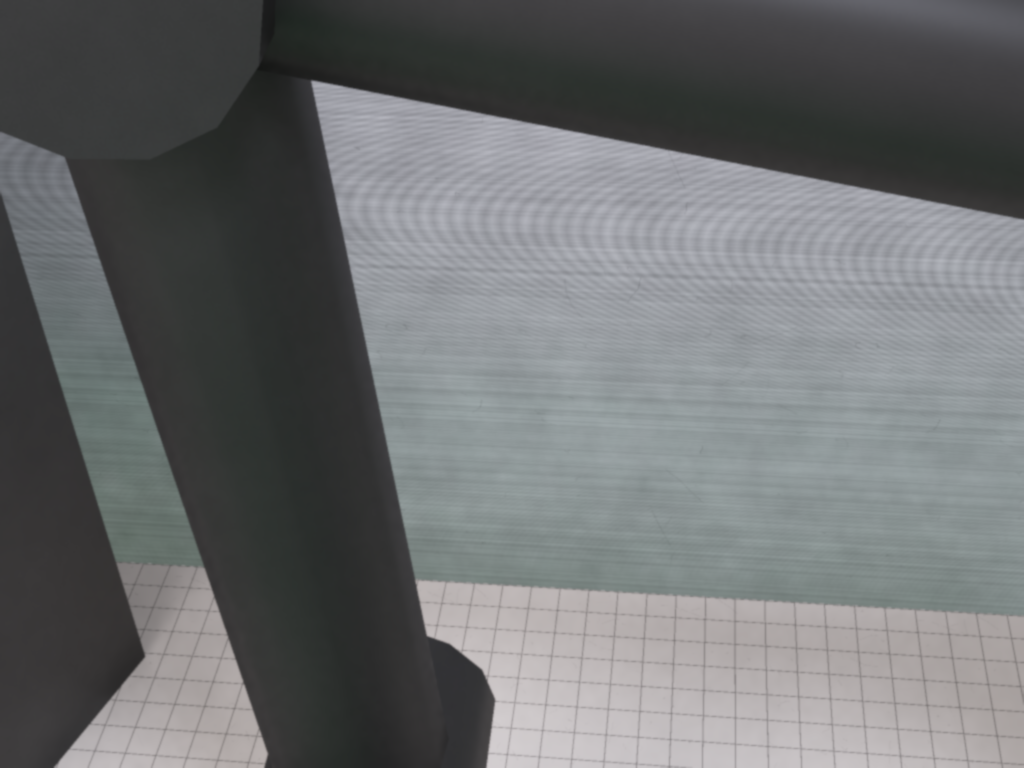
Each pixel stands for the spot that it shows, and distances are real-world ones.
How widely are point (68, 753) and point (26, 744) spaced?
0.05 meters

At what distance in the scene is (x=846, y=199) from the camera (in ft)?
3.31

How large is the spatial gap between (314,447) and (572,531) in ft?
2.51

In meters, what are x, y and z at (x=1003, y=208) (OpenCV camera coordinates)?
(0.142, -0.051, 0.417)

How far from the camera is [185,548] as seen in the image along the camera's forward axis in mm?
1326

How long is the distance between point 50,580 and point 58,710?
98 mm

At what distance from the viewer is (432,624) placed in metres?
1.01

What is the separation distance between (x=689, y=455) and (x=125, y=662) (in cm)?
47.3

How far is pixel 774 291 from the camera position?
1067 mm

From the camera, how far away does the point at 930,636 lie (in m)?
0.99

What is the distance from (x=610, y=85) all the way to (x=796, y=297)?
69.9cm

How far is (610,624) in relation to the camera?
1.01 metres

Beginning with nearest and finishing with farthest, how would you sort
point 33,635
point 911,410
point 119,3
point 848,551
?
point 119,3 < point 33,635 < point 911,410 < point 848,551

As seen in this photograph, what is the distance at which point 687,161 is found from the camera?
39.60 inches

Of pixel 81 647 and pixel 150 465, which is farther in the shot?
pixel 150 465

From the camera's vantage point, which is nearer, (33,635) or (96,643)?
(33,635)

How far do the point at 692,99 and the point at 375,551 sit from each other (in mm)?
236

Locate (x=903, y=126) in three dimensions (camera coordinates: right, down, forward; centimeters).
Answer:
(10.6, -7.0, 39.1)

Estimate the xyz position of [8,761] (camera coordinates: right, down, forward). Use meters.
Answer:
(-0.310, 0.232, 0.886)

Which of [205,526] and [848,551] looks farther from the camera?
[848,551]

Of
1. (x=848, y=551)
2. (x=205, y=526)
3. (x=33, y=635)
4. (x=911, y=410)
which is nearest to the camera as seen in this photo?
(x=205, y=526)

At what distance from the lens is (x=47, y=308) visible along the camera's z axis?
1161mm

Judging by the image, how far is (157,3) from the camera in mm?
373
